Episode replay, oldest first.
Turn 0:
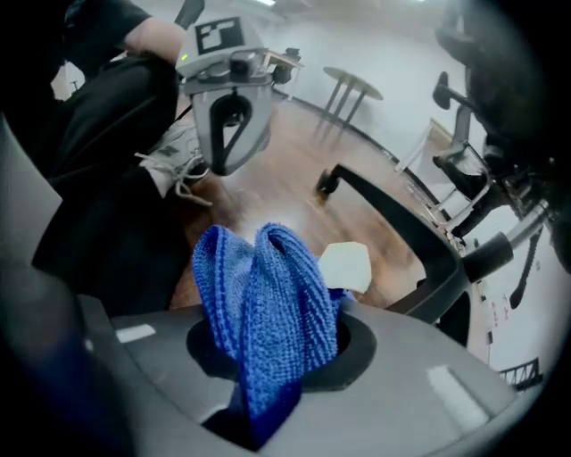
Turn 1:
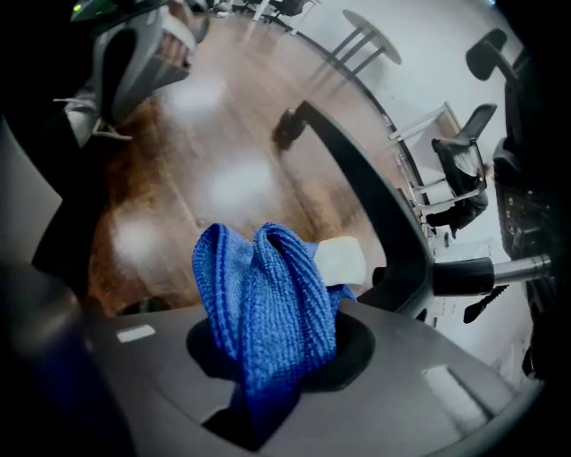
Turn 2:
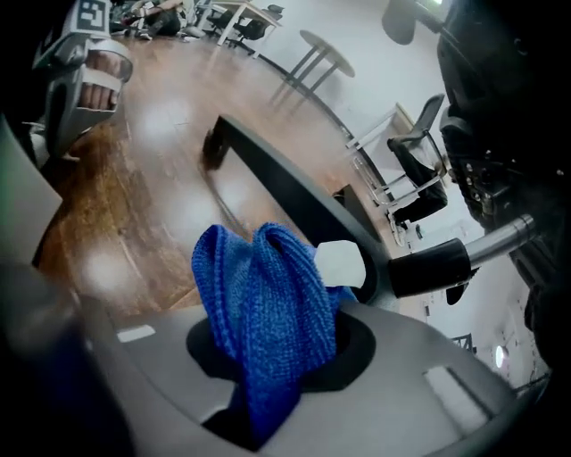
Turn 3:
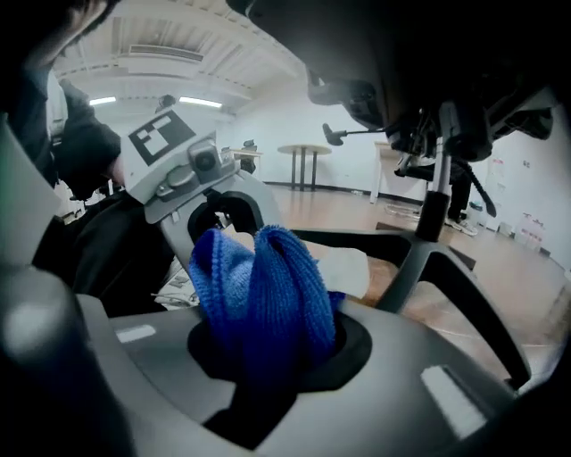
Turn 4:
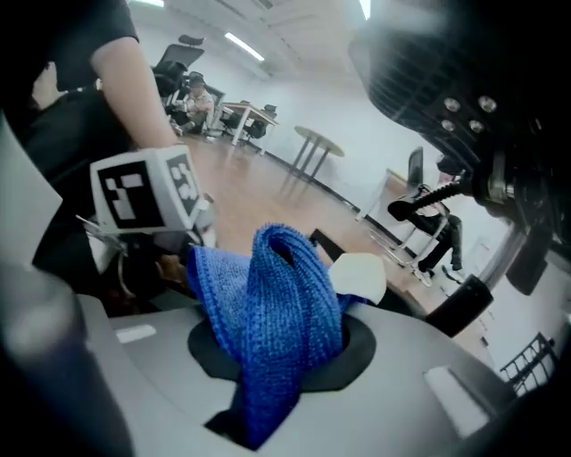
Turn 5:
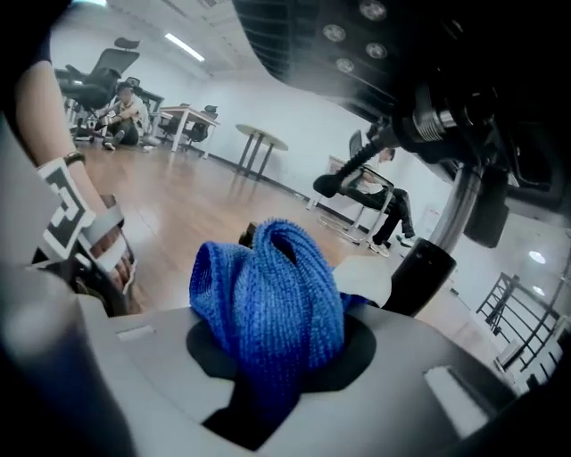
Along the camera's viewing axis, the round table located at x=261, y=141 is 217.7 centimeters out.
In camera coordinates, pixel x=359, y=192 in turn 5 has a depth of 109.9 centimeters.
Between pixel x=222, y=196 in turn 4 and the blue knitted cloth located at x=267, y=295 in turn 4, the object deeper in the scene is pixel x=222, y=196 in turn 4.
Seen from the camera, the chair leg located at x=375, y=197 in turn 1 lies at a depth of 16.6 centimeters.
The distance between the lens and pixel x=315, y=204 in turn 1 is 26.6 centimeters.
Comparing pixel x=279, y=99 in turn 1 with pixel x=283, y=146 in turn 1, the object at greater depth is pixel x=279, y=99 in turn 1.
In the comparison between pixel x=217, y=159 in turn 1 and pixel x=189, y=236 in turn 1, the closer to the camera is pixel x=189, y=236 in turn 1.
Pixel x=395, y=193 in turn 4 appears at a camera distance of 168.5 centimeters.
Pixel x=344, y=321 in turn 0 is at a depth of 6.2 centimeters.
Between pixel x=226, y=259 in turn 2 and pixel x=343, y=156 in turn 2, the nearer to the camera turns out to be pixel x=226, y=259 in turn 2.
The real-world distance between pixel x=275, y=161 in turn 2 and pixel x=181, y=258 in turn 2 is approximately 17.7 centimeters.
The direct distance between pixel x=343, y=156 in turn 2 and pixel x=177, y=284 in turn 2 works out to 123.3 centimeters.
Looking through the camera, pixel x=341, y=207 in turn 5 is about 246.0 centimeters away.
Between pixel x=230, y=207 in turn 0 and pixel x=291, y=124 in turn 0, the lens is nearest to pixel x=230, y=207 in turn 0.
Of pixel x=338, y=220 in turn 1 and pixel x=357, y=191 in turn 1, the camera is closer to pixel x=357, y=191 in turn 1.
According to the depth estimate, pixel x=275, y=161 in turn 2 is 15.4 centimeters from the camera.
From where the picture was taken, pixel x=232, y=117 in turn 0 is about 15.0 centimeters away.
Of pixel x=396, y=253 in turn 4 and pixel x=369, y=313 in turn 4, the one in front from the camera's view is pixel x=369, y=313 in turn 4.
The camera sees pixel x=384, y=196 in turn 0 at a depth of 22.6 centimeters.
